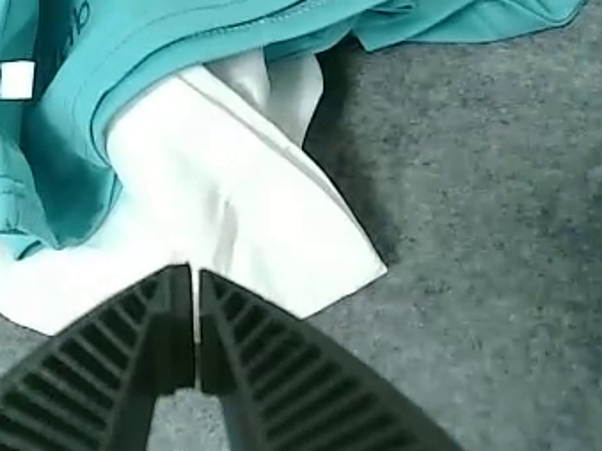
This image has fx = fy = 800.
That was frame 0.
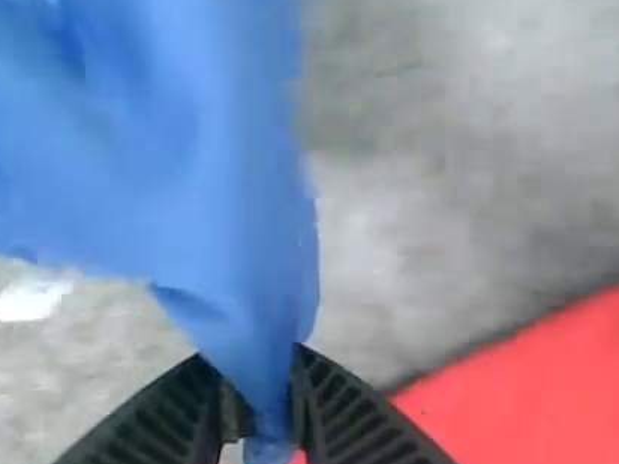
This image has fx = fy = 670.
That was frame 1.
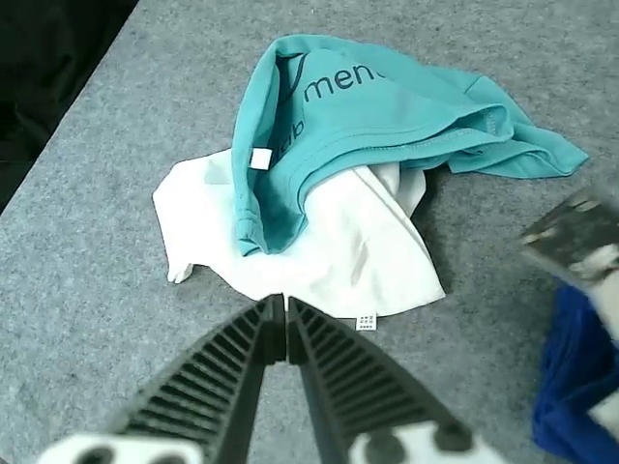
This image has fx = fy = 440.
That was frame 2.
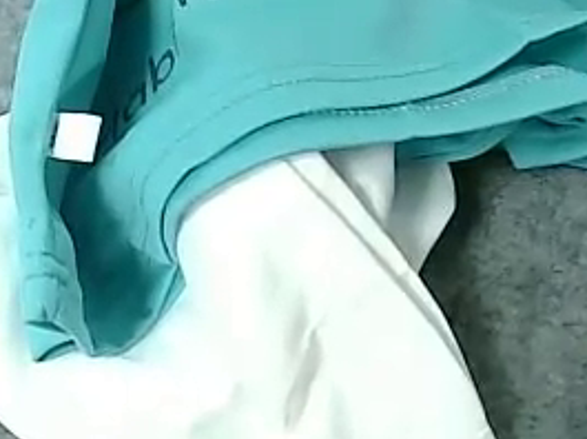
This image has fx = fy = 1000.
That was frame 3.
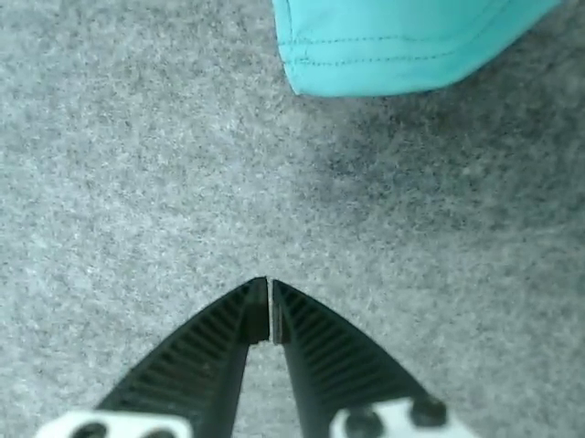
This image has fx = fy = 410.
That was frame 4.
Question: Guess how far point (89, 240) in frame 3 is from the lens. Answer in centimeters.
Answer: 31.0 centimetres

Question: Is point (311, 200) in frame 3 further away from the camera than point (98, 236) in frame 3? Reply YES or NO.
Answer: NO

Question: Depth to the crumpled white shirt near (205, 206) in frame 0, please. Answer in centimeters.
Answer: 27.9 centimetres

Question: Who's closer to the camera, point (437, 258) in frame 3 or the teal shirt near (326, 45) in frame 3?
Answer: The teal shirt near (326, 45) in frame 3

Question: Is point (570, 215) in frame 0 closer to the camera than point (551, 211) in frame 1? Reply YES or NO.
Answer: NO

